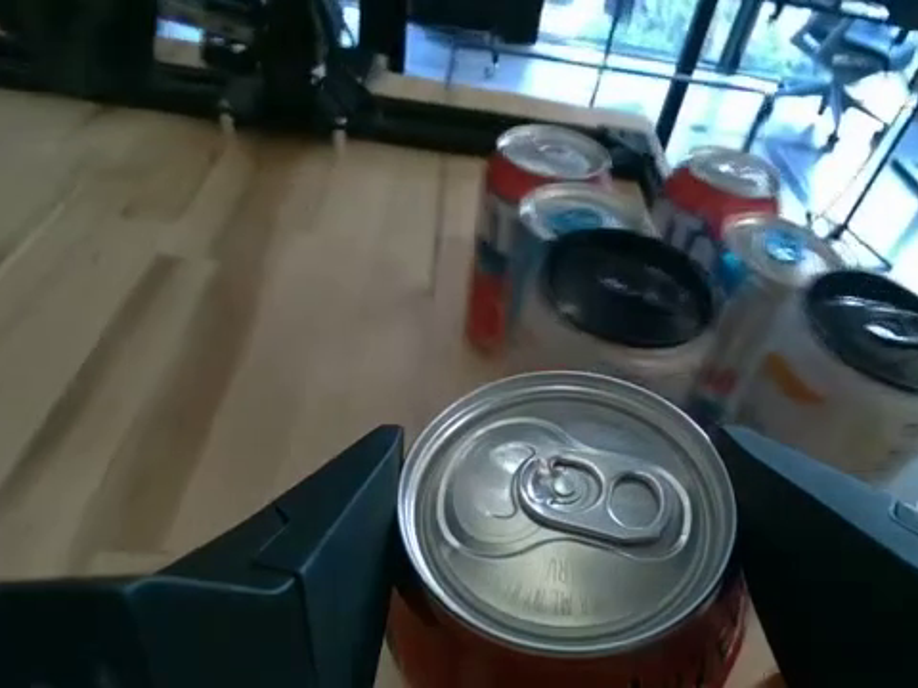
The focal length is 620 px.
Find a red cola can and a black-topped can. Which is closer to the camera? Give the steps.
Red cola can: at (570, 589), depth ≈ 8.1 cm
Black-topped can: at (873, 365), depth ≈ 17.4 cm
Depths: 8.1 < 17.4
Closer: red cola can
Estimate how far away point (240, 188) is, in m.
0.534
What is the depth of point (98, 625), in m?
0.034
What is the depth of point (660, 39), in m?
3.255
